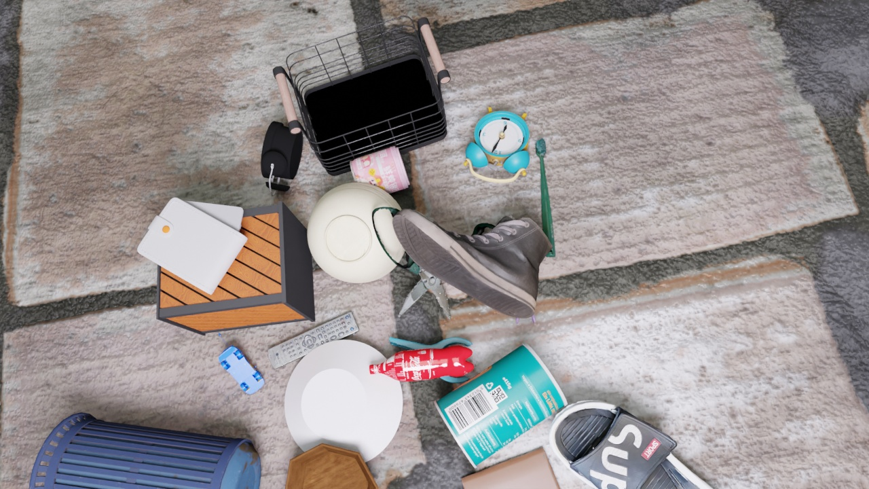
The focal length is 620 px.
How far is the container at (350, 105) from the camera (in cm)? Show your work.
Opposite edges: (287, 125), (448, 71)
Actual size across the view ≈ 26.0 cm
Size in pixels = √((448 - 287)² + (125 - 71)²) = 170 px
Distance = focal length × actual size / size in pixels = 620 × 26.0 / 170 = 94.8 cm
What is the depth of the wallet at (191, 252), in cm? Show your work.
Opposite edges: (239, 207), (191, 285)
Actual size across the view ≈ 11.9 cm
Size in pixels = √((239 - 191)² + (285 - 207)²) = 92 px
Distance = focal length × actual size / size in pixels = 620 × 11.9 / 92 = 80.2 cm
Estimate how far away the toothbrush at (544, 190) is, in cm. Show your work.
Opposite edges: (539, 139), (550, 257)
Actual size across the view ≈ 17.9 cm
Size in pixels = √((550 - 539)² + (257 - 139)²) = 119 px
Distance = focal length × actual size / size in pixels = 620 × 17.9 / 119 = 93.3 cm
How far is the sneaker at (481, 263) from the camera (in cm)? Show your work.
Opposite edges: (396, 235), (551, 246)
Actual size across the view ≈ 21.4 cm
Size in pixels = √((551 - 396)² + (246 - 235)²) = 155 px
Distance = focal length × actual size / size in pixels = 620 × 21.4 / 155 = 85.6 cm
